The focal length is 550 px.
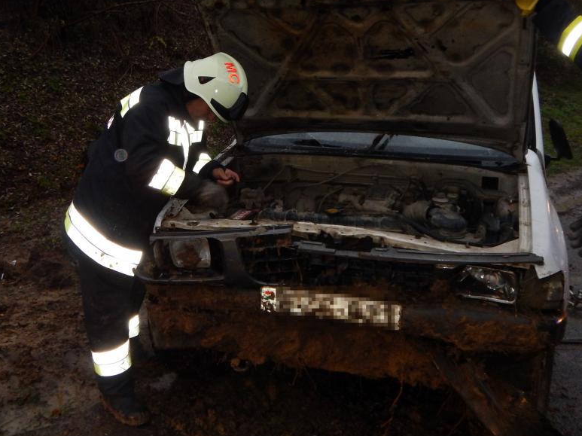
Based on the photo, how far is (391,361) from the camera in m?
2.59

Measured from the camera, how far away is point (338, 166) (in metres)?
3.73

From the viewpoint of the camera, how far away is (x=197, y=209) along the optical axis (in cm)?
313

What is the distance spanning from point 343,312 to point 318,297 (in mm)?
127

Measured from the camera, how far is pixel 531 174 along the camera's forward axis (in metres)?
3.27

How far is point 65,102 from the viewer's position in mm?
6814

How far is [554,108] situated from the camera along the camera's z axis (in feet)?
40.2

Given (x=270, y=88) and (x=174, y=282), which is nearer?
(x=174, y=282)

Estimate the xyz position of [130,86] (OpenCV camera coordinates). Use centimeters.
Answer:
(-222, -182, 768)

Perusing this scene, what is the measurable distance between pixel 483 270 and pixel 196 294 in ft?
4.41

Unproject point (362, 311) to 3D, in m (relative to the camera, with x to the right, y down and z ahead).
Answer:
(0.32, 0.41, 2.44)

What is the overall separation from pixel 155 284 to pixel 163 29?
6.96m

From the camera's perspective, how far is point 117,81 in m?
7.62

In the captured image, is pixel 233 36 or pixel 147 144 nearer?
pixel 147 144

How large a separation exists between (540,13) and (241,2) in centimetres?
163

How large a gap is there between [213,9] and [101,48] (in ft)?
16.9

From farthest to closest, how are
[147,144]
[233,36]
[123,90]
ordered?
[123,90] > [233,36] > [147,144]

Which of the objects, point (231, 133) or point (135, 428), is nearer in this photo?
point (135, 428)

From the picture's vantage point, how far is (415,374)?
8.48ft

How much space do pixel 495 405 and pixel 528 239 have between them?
75 cm

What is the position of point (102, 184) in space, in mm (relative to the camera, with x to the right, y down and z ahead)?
(-929, -168, 2748)

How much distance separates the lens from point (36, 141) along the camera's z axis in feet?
20.1

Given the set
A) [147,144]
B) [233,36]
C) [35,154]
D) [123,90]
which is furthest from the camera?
[123,90]
